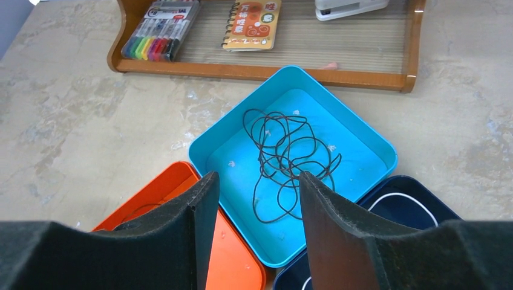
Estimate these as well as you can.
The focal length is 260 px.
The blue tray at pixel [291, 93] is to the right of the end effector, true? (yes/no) Yes
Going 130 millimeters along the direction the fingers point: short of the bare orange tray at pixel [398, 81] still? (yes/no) Yes
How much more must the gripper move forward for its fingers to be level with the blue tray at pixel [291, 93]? Close to 8.8 inches.
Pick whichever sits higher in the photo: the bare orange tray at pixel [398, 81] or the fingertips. The bare orange tray at pixel [398, 81] is higher in the photo.
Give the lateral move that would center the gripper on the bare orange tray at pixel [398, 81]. About 6.9 inches right, I think.
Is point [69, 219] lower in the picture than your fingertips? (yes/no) Yes.
